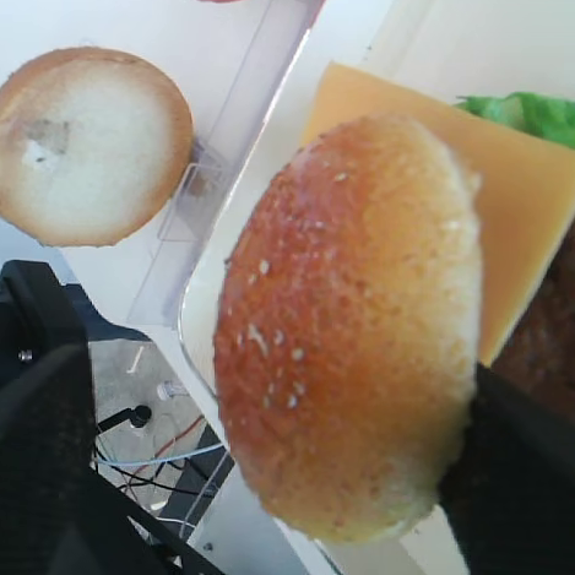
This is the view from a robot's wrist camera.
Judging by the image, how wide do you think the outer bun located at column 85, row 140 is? 3.6 inches
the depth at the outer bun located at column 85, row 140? 10.2 inches
